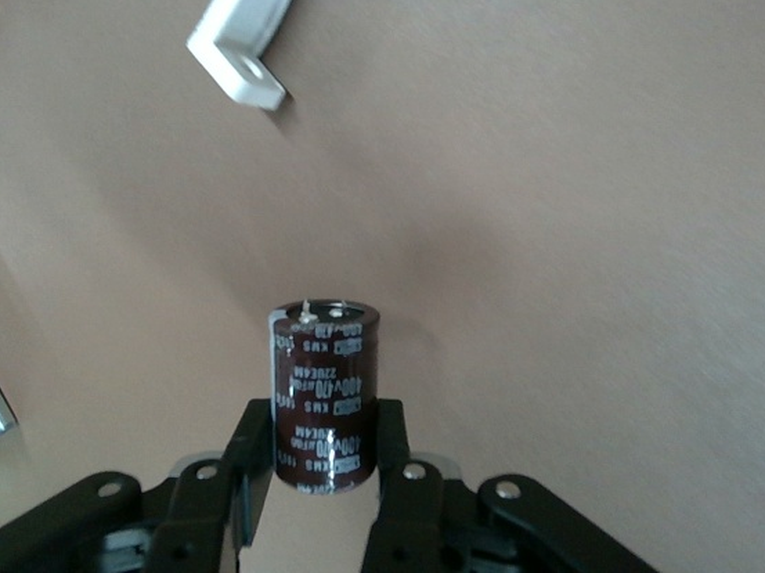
1. Looking at the picture, what's the actual width of the dark brown capacitor (m)? Leave out the unit.
0.027
2. Looking at this picture, how long is the dark brown capacitor (m)? Leave out the unit.
0.050
3. Please report the distance between the lens and the dark brown capacitor. In m, please. Leave out the unit.
0.135
